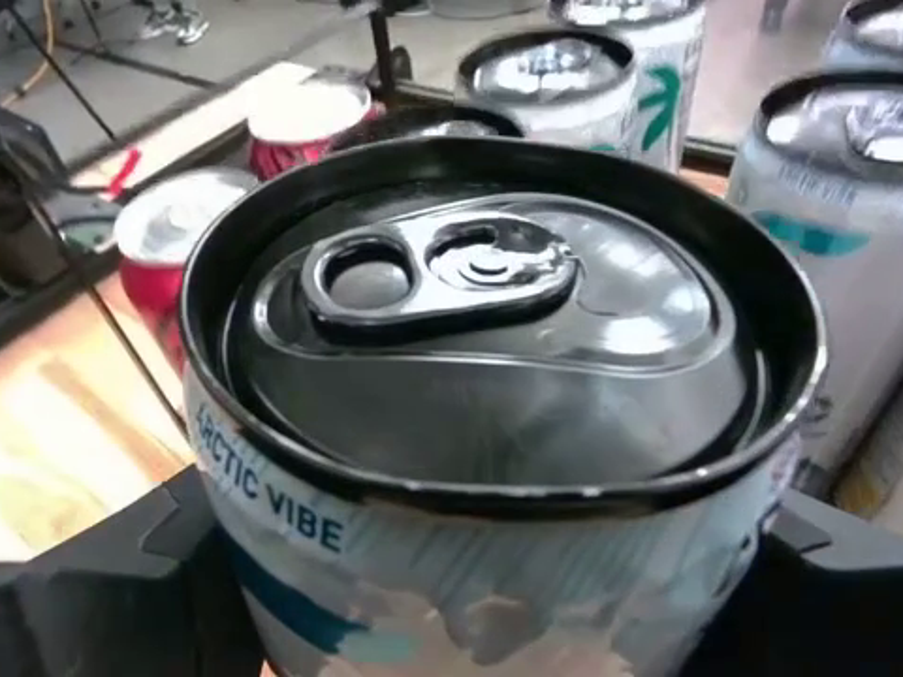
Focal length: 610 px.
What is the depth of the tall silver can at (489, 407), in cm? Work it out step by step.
Real span ≈ 6.0 cm
Endpoints: (189, 407), (804, 407)
Span in pixels = 804 - 189 = 615 px
Depth = focal length * real span / span in pixels = 610 * 6.0 / 615 = 6.0 cm
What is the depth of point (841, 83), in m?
0.155
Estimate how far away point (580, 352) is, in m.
0.065
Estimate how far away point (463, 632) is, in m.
0.056
